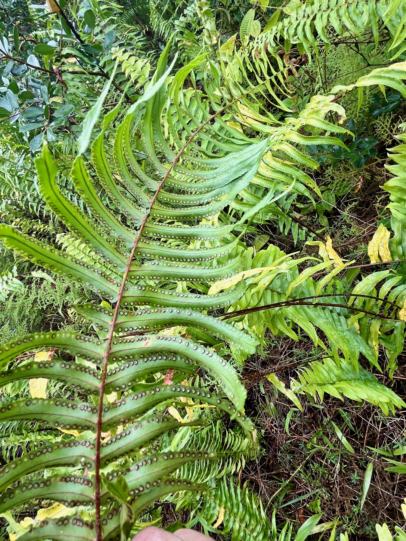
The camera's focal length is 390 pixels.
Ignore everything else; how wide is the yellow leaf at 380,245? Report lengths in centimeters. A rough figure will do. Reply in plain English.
The real width of the yellow leaf at 380,245 is roughly 2 centimeters.
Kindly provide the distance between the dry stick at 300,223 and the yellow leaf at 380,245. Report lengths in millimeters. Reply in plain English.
The yellow leaf at 380,245 lies at a distance from the dry stick at 300,223 of about 149 millimeters.
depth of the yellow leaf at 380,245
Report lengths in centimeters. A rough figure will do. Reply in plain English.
In camera coordinates, the yellow leaf at 380,245 has a depth of 40 centimeters.
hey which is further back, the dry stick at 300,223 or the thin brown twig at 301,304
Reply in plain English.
Comparing the thin brown twig at 301,304 and the dry stick at 300,223, the more distant object is the dry stick.
